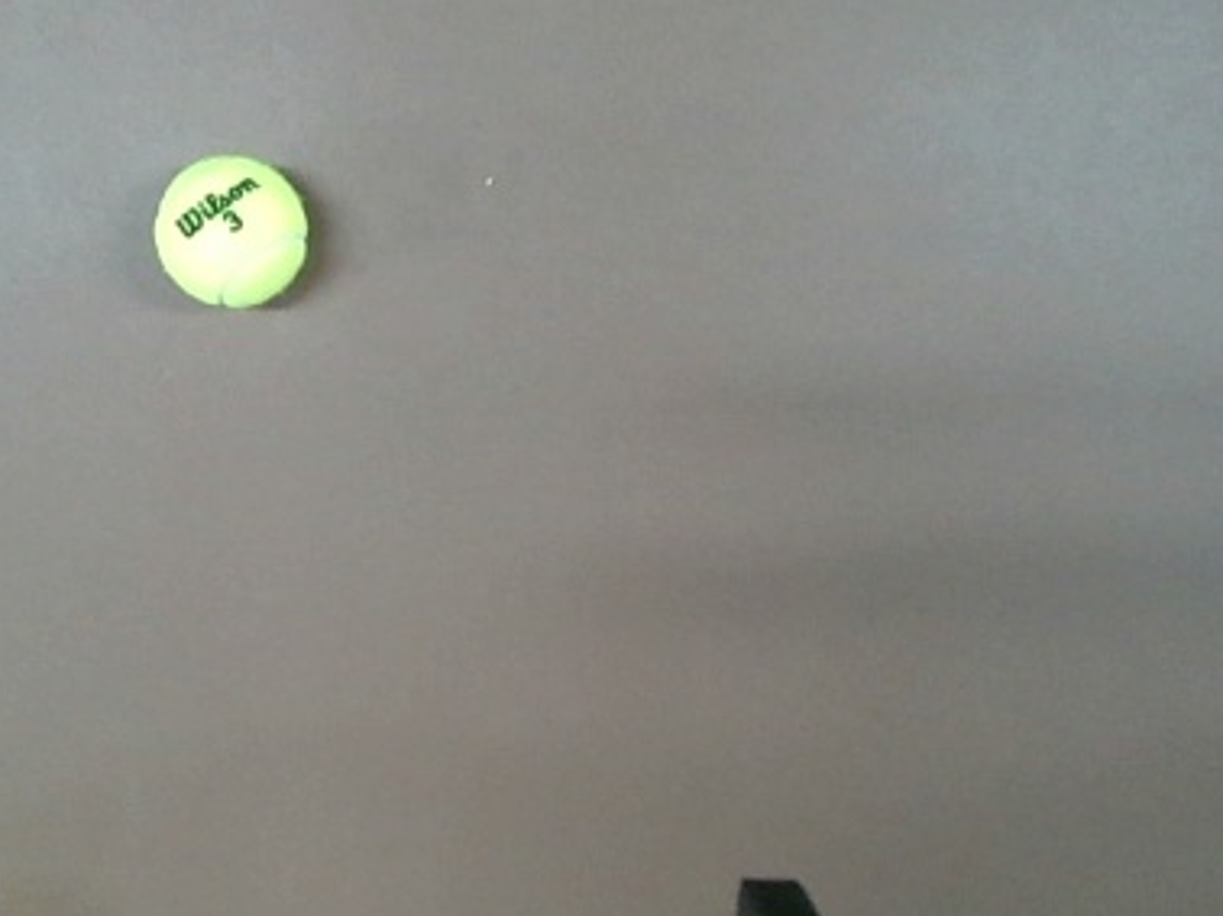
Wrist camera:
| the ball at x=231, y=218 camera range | 55.0 cm |
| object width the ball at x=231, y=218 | 6.6 cm |
